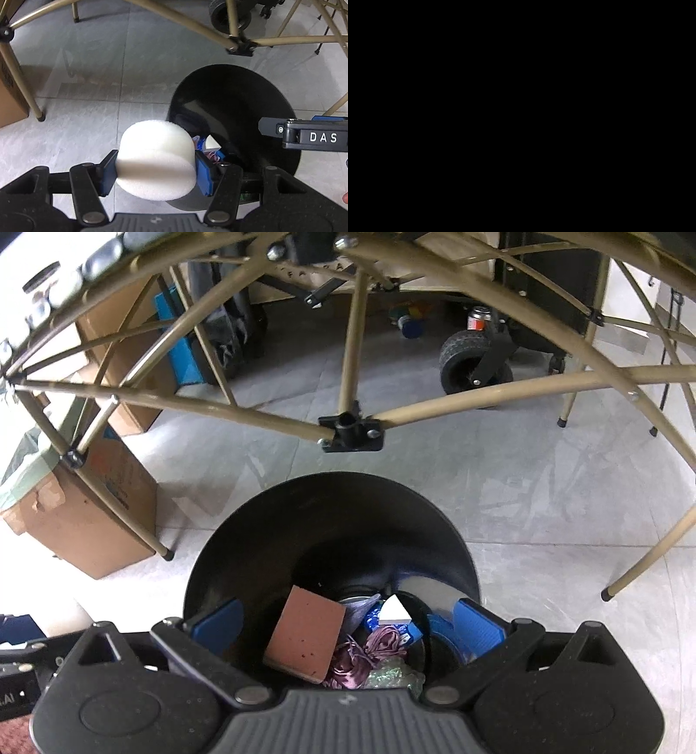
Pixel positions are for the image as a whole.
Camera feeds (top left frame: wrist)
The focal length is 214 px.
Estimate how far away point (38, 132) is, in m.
0.510
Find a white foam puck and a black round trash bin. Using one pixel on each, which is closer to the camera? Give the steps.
White foam puck: pixel (157, 160), depth: about 12.3 cm
Black round trash bin: pixel (239, 94), depth: about 38.3 cm
Depths: 12.3 < 38.3
Answer: white foam puck
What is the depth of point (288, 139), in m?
0.151
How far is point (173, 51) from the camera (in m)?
0.726
